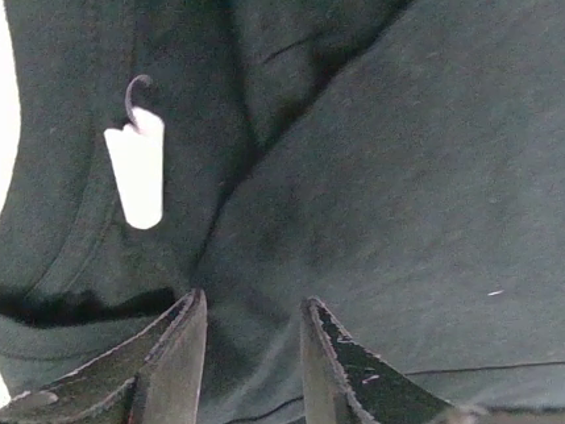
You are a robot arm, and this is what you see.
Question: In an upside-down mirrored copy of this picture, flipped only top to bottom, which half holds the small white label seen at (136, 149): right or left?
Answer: left

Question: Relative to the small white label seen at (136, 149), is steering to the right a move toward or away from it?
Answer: away from

